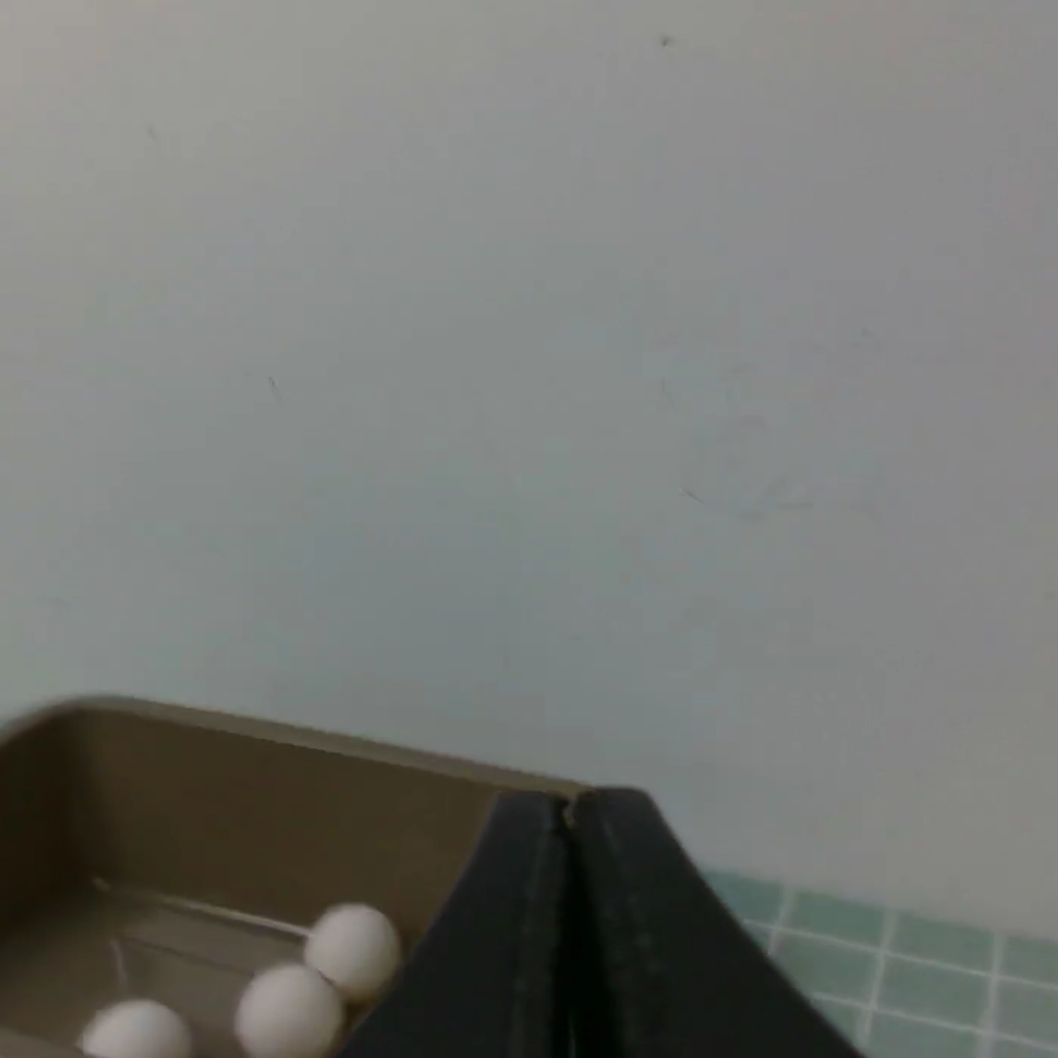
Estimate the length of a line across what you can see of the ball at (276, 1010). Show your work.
Physical span ~ 4.1 cm
Edge pixels: (237, 1010), (342, 1010)
Apparent span = 342 - 237 = 105 px
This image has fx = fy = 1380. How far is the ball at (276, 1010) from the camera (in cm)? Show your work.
Depth = focal length * physical span / apparent span = 1380 * 4.1 / 105 = 53.9 cm
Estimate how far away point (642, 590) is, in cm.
65.6
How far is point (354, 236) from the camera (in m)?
0.65
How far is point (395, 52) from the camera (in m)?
0.61
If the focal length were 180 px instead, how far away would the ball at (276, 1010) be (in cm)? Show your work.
Depth = focal length * physical span / apparent span = 180 * 4.1 / 105 = 7.0 cm
